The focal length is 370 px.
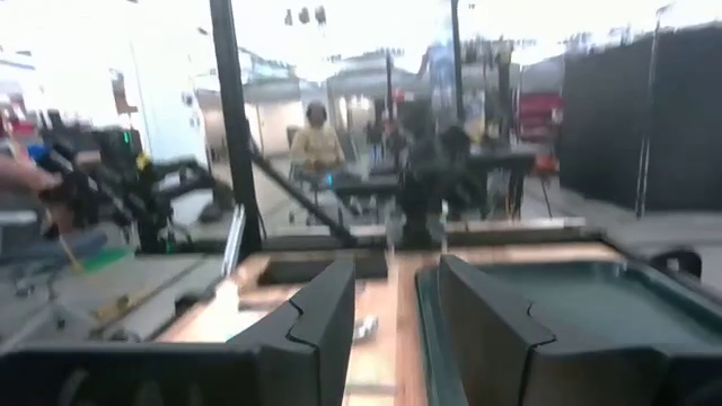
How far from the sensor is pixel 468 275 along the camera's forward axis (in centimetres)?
8.9

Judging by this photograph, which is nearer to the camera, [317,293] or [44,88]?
[317,293]

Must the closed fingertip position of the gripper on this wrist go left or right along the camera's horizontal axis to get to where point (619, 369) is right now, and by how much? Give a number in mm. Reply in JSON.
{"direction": "right", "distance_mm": 19}

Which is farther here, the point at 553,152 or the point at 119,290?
the point at 553,152

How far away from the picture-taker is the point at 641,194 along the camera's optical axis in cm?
383.2

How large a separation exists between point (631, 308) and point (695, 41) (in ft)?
14.187

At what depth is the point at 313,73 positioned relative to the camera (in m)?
3.896

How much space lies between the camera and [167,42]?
12.762 ft

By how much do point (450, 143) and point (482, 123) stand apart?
1109 millimetres

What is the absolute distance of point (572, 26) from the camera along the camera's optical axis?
4.177 metres

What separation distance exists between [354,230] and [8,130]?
4.153m

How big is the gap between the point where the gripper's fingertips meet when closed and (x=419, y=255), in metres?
0.641

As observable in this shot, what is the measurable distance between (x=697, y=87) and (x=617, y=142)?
2.619 feet

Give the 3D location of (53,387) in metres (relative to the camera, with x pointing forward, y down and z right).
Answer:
(0.036, 0.018, -0.031)

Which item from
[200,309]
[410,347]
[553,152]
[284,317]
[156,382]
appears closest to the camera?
[156,382]

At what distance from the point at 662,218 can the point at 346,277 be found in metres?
4.785

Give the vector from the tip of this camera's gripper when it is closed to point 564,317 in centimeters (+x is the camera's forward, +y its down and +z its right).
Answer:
(36.7, 13.0, 25.5)

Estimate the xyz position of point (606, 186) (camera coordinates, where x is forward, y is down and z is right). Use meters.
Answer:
(4.194, -0.206, 2.824)

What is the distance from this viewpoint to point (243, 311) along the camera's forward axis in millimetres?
558

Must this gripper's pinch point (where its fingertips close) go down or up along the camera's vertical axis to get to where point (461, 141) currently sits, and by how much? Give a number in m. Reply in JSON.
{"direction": "up", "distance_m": 0.125}

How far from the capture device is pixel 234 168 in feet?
2.536

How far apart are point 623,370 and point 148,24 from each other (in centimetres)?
477.7

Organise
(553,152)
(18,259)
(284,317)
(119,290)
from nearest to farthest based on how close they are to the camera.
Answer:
(284,317), (18,259), (119,290), (553,152)

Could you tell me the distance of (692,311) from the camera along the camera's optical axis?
461 millimetres

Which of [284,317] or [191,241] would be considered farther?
[191,241]

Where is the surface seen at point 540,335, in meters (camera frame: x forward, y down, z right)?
(0.060, 0.022, 0.030)

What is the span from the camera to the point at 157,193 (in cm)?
84.3
